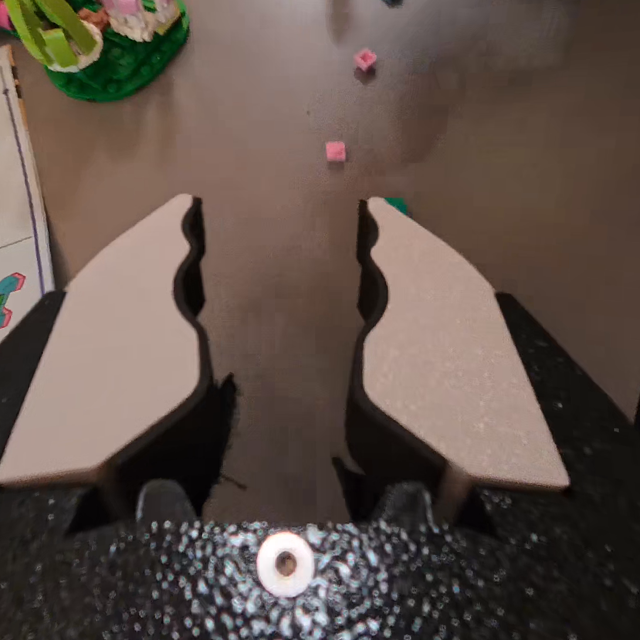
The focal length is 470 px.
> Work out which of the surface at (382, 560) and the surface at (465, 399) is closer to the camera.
The surface at (382, 560).
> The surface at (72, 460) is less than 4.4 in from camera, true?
Yes.
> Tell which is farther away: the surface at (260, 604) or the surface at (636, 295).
The surface at (636, 295).
